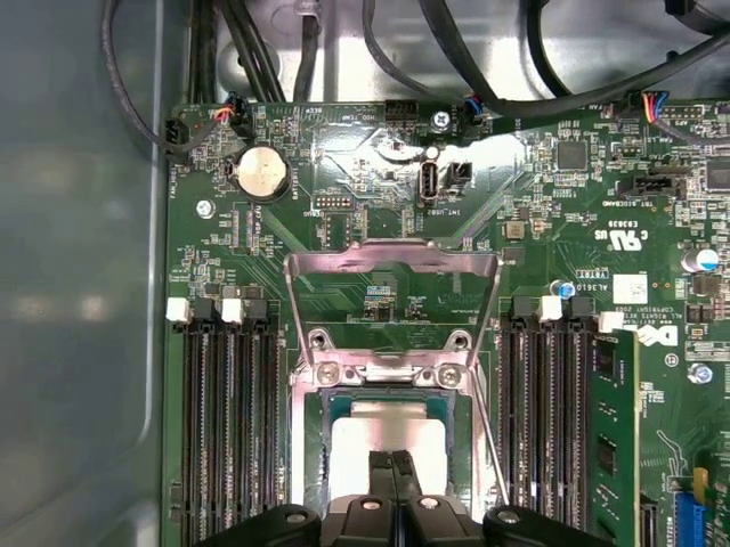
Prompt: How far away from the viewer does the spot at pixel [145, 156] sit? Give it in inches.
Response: ~6.7 inches

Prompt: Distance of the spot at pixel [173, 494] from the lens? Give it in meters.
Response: ~0.178 meters

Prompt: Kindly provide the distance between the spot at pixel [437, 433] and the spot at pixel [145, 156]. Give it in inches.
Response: ~6.0 inches

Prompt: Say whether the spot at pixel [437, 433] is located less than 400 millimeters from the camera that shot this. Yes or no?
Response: yes

